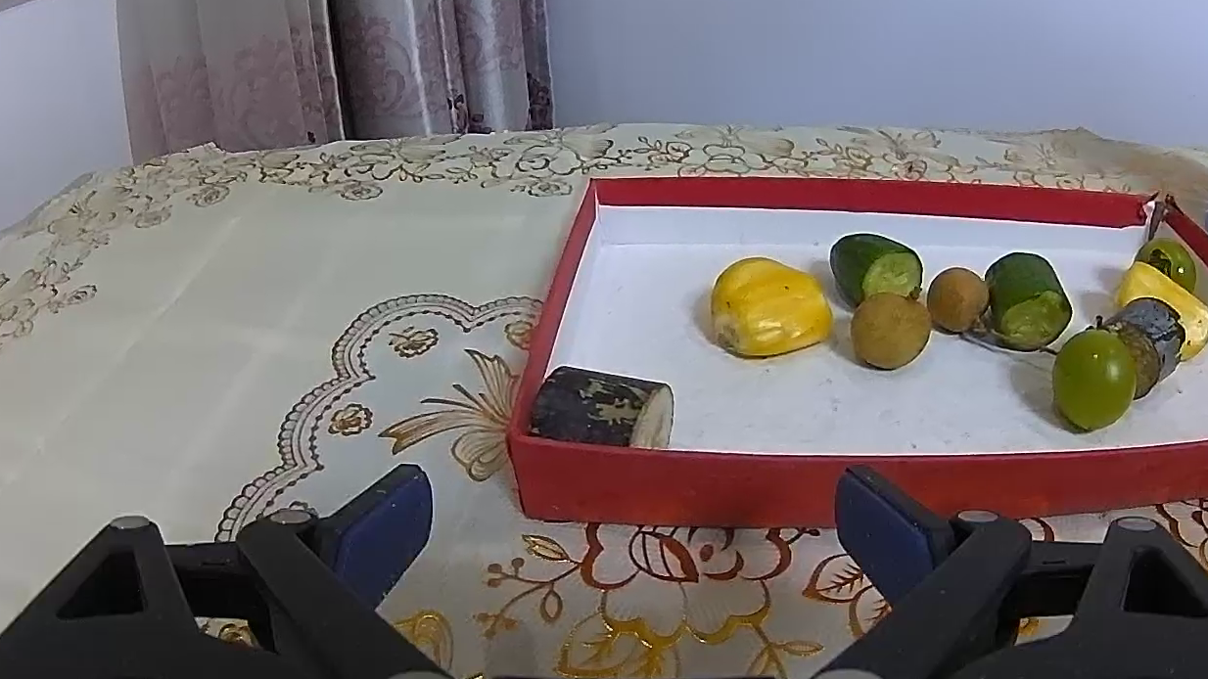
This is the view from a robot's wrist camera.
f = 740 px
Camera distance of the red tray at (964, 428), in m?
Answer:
0.238 metres
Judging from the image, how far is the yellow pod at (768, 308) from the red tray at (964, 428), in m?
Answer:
0.085 metres
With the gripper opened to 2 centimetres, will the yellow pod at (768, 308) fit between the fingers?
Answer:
No
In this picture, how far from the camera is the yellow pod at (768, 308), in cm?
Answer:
26.9 centimetres
